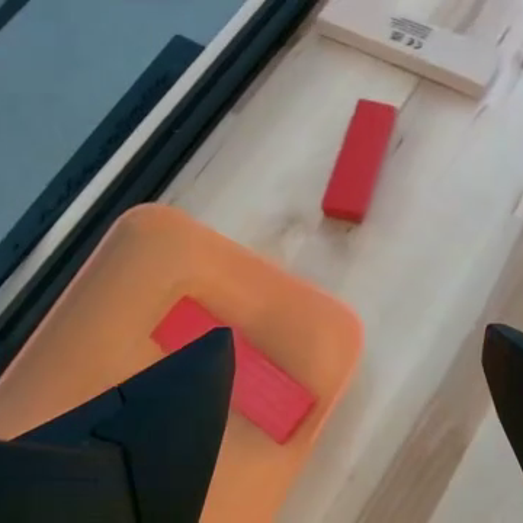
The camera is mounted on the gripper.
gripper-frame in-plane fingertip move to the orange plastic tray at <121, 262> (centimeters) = left: 10.4, down: 2.0
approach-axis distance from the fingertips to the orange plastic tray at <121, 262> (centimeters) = 11.8
